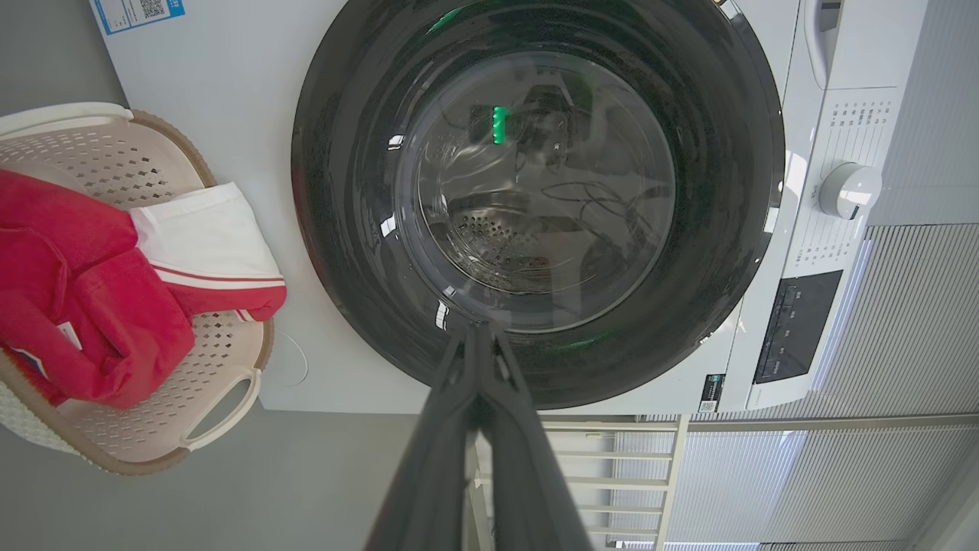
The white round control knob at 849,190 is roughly 5cm across.
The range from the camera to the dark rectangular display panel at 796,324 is 39cm.
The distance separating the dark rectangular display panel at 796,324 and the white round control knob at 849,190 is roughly 15cm.
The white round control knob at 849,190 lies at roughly 32cm from the camera.
